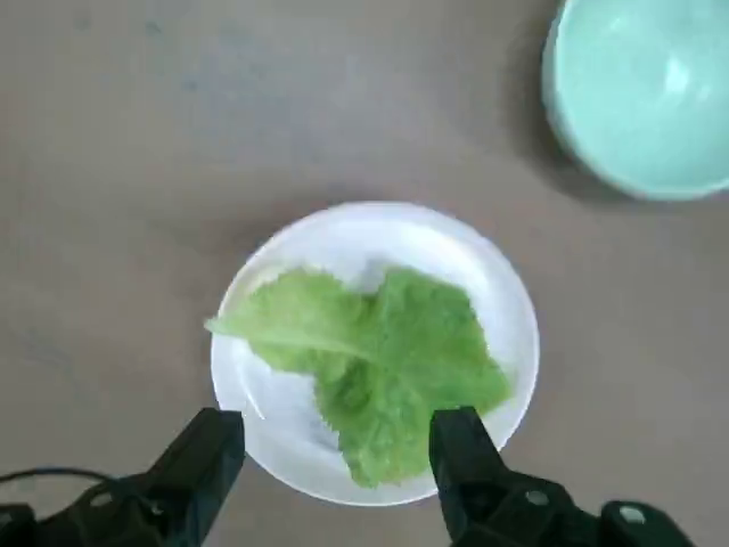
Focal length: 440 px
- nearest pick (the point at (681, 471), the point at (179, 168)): the point at (179, 168)
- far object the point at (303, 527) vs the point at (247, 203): the point at (303, 527)
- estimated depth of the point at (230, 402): 257 mm
